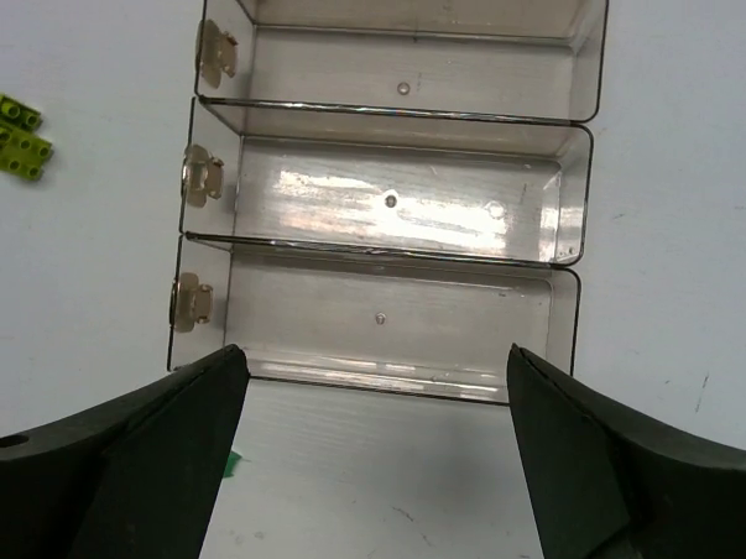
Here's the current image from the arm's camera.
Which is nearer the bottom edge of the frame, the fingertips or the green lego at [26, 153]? The fingertips are closer to the bottom edge than the green lego at [26, 153].
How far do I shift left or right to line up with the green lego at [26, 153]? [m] 0.254 m to the left, approximately.
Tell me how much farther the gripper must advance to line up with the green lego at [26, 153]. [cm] I'd say 21.0 cm.
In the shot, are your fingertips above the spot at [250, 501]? Yes.
